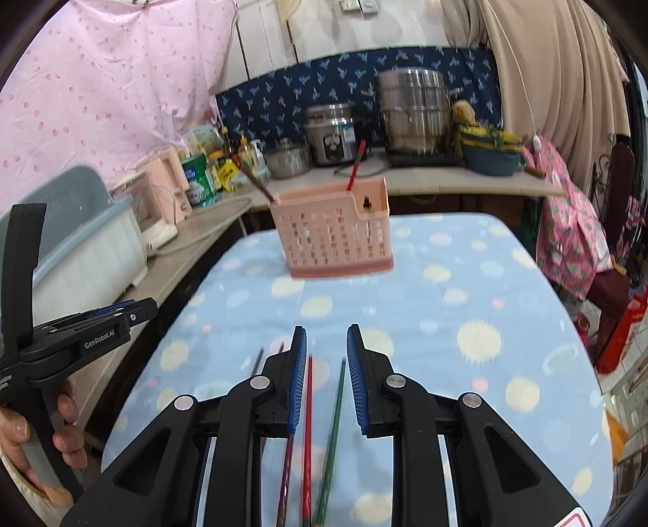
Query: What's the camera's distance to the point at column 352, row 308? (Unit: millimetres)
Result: 365 millimetres
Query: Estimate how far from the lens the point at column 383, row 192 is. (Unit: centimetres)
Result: 38.9 centimetres
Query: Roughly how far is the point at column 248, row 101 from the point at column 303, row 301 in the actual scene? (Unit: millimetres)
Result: 1188 millimetres
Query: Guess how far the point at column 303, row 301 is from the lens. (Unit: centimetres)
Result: 39.9 centimetres
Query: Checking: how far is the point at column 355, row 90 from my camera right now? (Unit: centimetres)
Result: 94.2 centimetres
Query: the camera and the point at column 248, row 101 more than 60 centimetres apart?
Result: yes
